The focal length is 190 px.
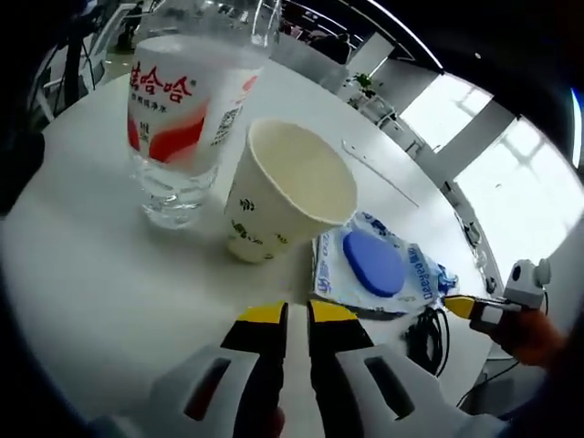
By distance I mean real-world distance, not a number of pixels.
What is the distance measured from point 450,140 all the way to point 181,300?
11.502ft

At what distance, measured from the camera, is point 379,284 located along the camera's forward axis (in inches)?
6.77

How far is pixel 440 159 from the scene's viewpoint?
2.319 m

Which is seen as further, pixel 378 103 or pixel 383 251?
pixel 378 103

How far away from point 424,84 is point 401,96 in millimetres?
736

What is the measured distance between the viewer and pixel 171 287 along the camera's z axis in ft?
0.304

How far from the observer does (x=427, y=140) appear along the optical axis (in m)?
2.662

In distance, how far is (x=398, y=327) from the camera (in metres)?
0.172

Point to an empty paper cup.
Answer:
[292, 196]

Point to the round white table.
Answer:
[83,274]

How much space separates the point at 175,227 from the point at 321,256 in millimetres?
113

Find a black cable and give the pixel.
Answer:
(422,333)

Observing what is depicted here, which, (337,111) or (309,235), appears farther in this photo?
(337,111)

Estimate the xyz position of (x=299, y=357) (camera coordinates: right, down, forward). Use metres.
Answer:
(0.001, 0.097, 0.108)

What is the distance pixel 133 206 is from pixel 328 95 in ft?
2.565

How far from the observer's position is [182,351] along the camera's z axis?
0.075 metres

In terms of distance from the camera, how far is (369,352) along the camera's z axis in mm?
49

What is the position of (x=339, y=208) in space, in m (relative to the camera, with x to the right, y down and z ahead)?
(0.022, -0.005, 0.100)

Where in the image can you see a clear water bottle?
(186, 99)

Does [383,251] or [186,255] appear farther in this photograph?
[383,251]

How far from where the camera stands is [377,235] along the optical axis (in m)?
0.230
